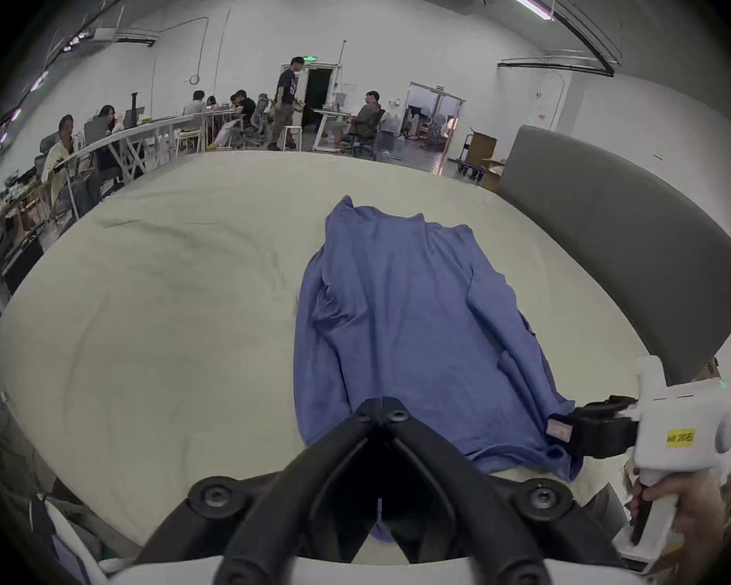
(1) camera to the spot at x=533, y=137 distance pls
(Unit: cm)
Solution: roughly 89.6 cm
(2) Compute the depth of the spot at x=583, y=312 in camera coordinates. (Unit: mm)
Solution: roughly 432 mm
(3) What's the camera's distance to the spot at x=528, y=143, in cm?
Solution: roughly 94.5 cm
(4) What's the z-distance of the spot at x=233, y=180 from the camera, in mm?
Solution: roughly 657 mm
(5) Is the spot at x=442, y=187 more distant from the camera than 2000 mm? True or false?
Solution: false
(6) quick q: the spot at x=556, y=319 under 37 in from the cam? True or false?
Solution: true
